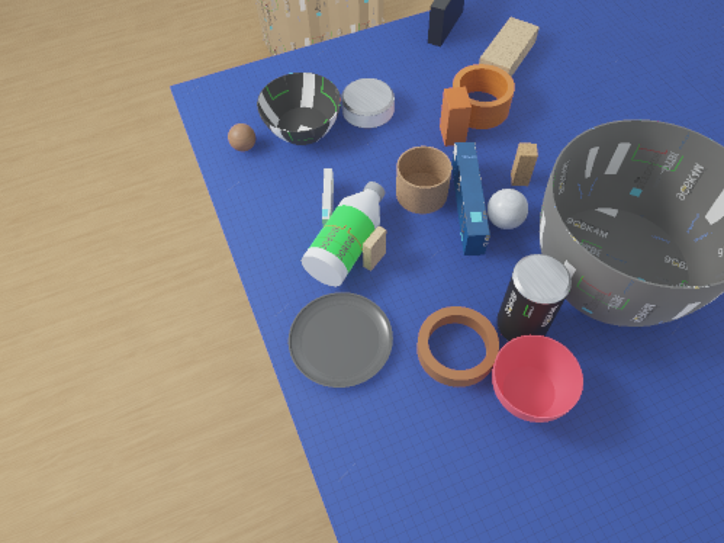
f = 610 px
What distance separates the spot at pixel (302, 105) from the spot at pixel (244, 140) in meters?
~0.130m
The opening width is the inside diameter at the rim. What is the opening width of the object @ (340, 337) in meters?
~0.130m
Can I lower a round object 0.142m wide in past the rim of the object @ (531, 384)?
No
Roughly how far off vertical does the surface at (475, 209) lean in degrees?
~90°
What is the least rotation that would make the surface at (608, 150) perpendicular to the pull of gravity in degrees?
~86°
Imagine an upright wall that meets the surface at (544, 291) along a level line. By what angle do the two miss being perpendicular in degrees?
~1°
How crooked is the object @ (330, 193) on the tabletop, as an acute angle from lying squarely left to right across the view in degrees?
~90°
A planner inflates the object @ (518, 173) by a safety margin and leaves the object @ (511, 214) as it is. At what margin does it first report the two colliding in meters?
~0.039m
